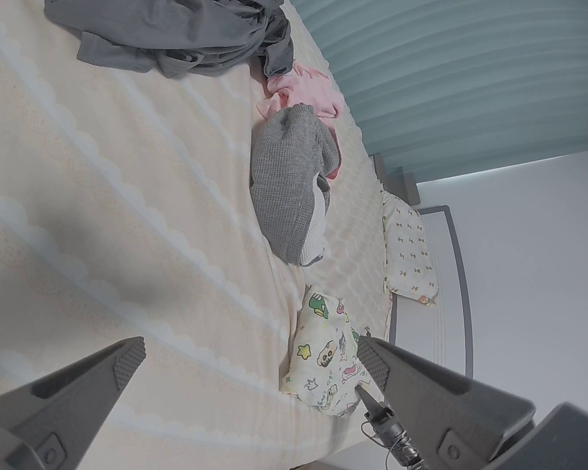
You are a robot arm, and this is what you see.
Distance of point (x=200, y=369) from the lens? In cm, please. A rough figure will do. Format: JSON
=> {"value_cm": 19}
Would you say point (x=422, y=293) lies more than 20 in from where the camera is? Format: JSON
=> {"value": true}
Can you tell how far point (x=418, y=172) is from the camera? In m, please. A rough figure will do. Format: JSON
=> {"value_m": 1.78}
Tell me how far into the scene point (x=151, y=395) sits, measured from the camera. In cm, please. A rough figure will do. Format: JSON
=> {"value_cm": 14}
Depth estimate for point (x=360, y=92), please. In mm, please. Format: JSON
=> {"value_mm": 1316}
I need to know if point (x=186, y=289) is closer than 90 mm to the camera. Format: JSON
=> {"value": false}
